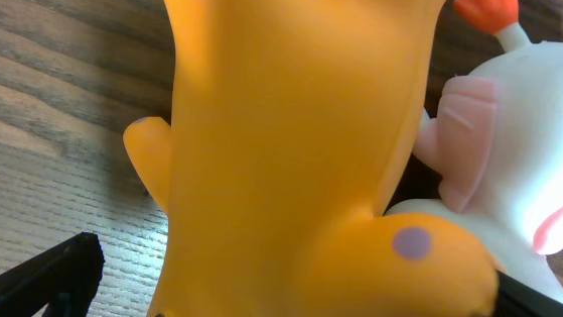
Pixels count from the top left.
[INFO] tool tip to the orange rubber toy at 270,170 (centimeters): 4
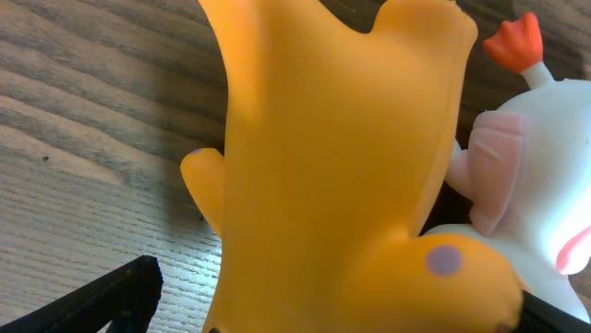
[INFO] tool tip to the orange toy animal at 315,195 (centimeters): 3
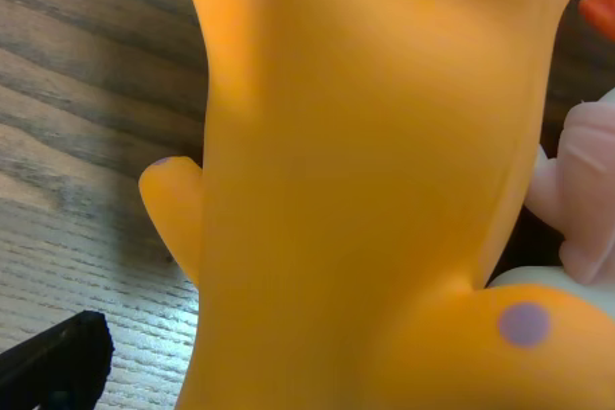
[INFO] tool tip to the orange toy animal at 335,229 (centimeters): 4
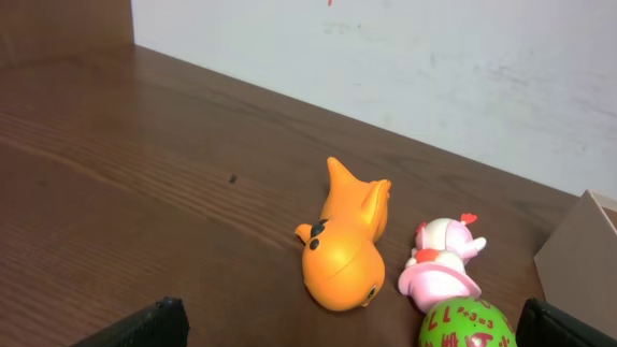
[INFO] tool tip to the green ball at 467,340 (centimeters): 16
